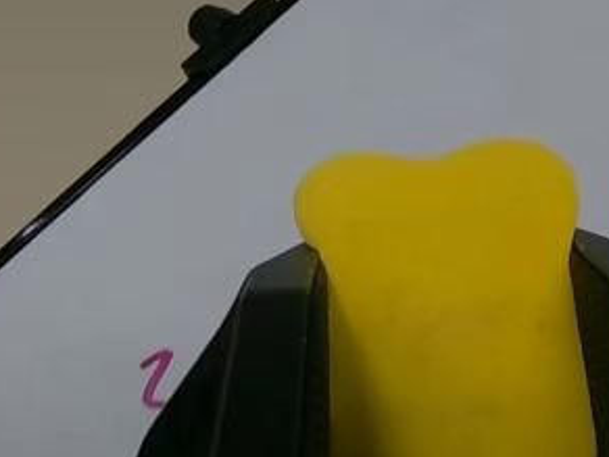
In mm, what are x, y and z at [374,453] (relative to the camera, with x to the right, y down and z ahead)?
(8, 24, 90)

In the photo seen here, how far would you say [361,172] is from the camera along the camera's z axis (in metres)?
0.102

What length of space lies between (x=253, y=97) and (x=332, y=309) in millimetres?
129

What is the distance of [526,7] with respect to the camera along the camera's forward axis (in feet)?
0.679

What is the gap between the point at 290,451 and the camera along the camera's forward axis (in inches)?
2.55

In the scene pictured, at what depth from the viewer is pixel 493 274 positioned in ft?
0.312

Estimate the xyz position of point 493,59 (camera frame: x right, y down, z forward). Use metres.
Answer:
(0.047, -0.042, 0.201)

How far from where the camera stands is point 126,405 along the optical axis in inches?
7.02

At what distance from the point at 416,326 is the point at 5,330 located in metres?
0.132

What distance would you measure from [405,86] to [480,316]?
121 millimetres

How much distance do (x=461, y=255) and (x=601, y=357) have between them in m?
0.020

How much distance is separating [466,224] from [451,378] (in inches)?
0.73

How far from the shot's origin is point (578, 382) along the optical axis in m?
0.089

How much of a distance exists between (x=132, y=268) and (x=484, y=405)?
4.87 inches

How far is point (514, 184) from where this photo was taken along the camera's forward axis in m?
0.099

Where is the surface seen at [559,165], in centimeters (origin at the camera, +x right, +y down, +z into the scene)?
(3.2, -0.8, 10.0)

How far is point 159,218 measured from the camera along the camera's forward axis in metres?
0.203

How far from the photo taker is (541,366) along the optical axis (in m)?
0.091
